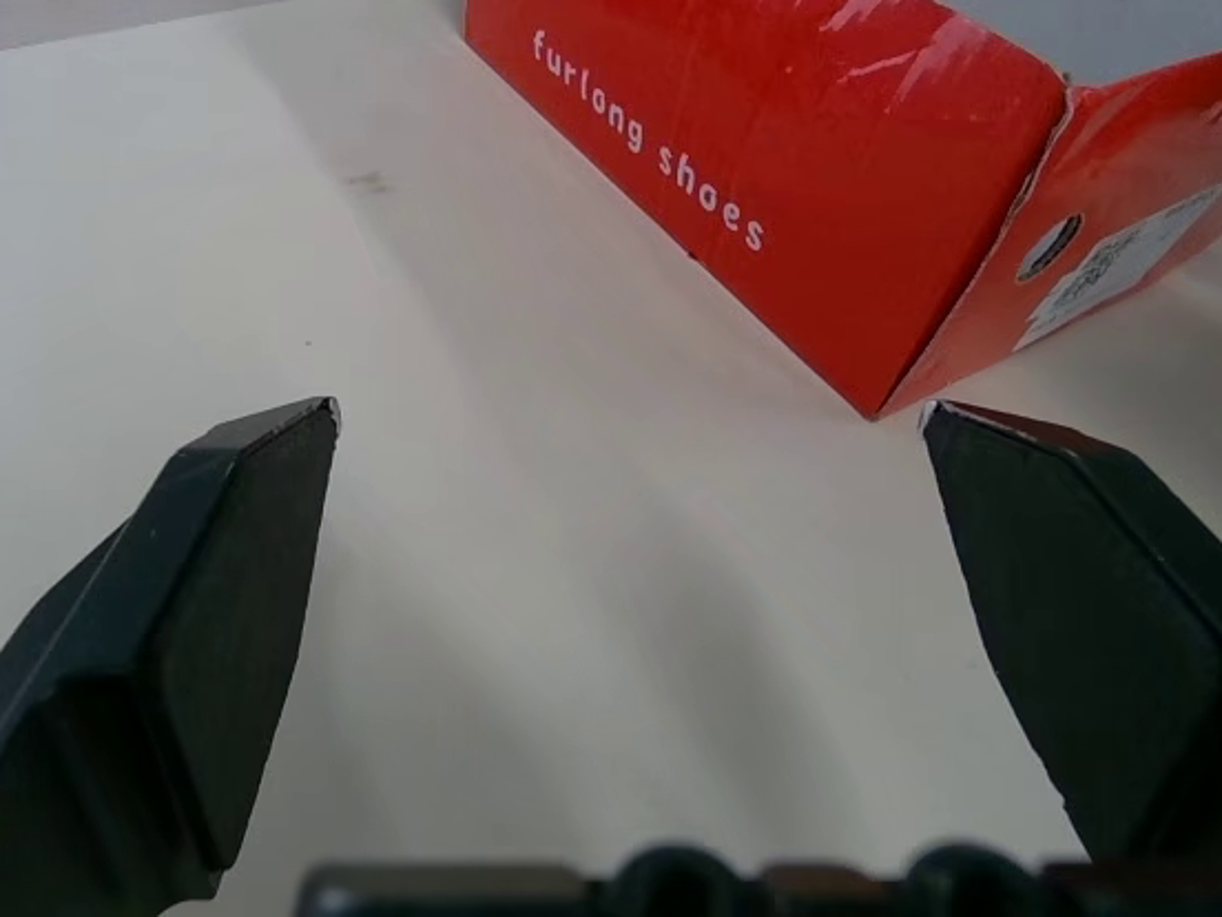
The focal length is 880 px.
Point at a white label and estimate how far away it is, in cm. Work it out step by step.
Position in the image: (1123, 264)
Endpoints: (1027, 344), (1197, 192)
Size in pixels = √((1197 − 1027)² + (344 − 192)²) = 228 px
Actual size ≈ 5.2 cm
Depth = focal length × actual size ÷ size in pixels = 880 × 5.2 ÷ 228 = 20.1 cm
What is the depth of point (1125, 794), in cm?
6.8
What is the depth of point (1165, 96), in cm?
15.2
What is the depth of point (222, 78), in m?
0.246
